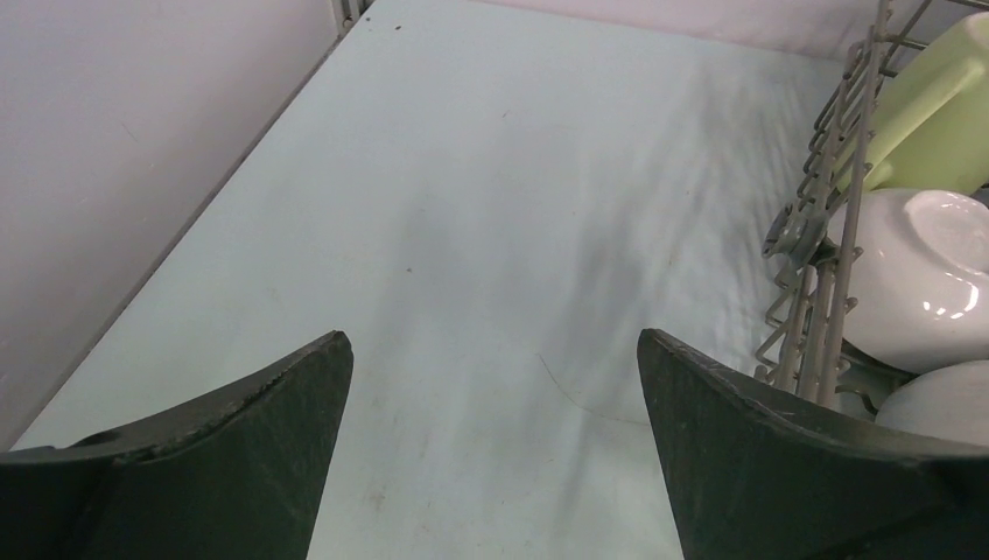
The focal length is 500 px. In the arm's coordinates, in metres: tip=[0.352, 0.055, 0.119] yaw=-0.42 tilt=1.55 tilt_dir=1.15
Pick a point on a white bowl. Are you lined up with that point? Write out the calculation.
White bowl: pixel (918, 317)
Where the gripper would land if lowered vertically: (484, 463)
Offset right in the image ≈ 0.209 m
Offset up in the image ≈ 0.054 m
Image right, in the arm's axes = (cos(yaw), sin(yaw)) = (cos(-0.42), sin(-0.42)) = (0.913, -0.408)
Image up, in the arm's axes = (-sin(yaw), cos(yaw)) = (0.408, 0.913)
Move = offset right × image right + offset up × image up = 0.209 × (0.913, -0.408) + 0.054 × (0.408, 0.913) = (0.213, -0.036) m
Goal = tip + move = (0.352, 0.055) + (0.213, -0.036) = (0.565, 0.019) m
Length of the move = √(0.213² + (-0.036)²) = 0.216 m
Lined up (within 0.02 m)? 0.216 ≥ 0.02, so no
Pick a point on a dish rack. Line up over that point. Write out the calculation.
Dish rack: pixel (815, 356)
Where the gripper would land if lowered vertically: (484, 463)
Offset right in the image ≈ 0.128 m
Offset up in the image ≈ 0.017 m
Image right, in the arm's axes = (cos(yaw), sin(yaw)) = (cos(-0.42), sin(-0.42)) = (0.913, -0.408)
Image up, in the arm's axes = (-sin(yaw), cos(yaw)) = (0.408, 0.913)
Move = offset right × image right + offset up × image up = 0.128 × (0.913, -0.408) + 0.017 × (0.408, 0.913) = (0.124, -0.037) m
Goal = tip + move = (0.352, 0.055) + (0.124, -0.037) = (0.476, 0.018) m
Length of the move = √(0.124² + (-0.037)²) = 0.129 m
Lined up to begin with (within 0.02 m)? 0.129 ≥ 0.02, so no
